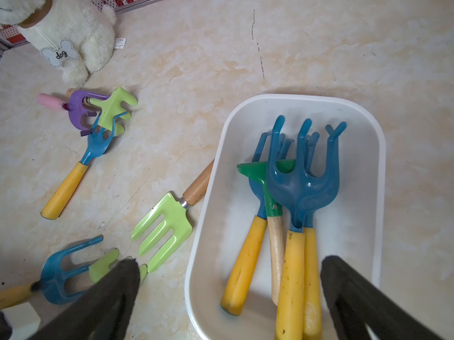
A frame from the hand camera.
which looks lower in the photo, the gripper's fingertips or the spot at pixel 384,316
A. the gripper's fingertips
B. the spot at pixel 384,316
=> B
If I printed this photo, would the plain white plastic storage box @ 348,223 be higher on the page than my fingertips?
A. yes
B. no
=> A
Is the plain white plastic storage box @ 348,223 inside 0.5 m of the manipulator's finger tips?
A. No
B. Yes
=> B
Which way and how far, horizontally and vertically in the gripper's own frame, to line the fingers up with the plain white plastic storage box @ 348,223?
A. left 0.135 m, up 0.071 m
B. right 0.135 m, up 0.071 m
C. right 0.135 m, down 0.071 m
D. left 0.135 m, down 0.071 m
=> C
